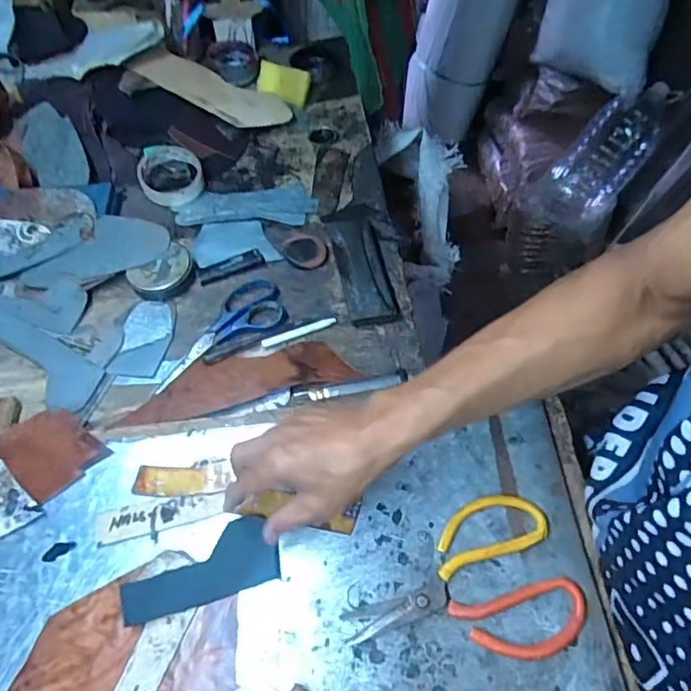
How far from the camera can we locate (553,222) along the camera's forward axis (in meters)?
1.617

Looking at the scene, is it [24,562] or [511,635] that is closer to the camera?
[511,635]

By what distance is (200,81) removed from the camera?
803mm

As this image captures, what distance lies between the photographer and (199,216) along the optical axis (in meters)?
0.723

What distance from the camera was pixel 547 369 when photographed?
1.274 ft

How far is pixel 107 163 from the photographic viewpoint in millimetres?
769

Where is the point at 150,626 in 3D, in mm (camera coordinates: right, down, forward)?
(-155, 224, 426)

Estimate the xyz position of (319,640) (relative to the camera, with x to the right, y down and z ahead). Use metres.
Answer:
(-0.020, 0.232, 0.420)

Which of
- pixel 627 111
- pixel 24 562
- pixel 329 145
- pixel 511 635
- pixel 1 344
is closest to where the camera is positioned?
pixel 511 635

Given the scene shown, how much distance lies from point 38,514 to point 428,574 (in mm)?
349

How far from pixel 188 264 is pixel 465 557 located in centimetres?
43.6

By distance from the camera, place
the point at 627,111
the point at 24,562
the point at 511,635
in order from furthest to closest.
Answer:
1. the point at 627,111
2. the point at 24,562
3. the point at 511,635

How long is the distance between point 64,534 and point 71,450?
0.077 metres

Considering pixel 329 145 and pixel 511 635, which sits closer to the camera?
pixel 511 635

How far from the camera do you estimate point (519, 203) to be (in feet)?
5.310

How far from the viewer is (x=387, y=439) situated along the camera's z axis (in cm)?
39.1

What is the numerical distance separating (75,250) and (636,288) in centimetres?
60.7

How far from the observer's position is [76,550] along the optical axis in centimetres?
46.5

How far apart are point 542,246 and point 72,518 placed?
1.539 m

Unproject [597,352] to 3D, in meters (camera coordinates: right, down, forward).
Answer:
(0.182, 0.005, 0.385)

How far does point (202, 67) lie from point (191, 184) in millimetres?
221

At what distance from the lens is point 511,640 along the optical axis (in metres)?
0.410

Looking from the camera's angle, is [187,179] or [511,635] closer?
[511,635]
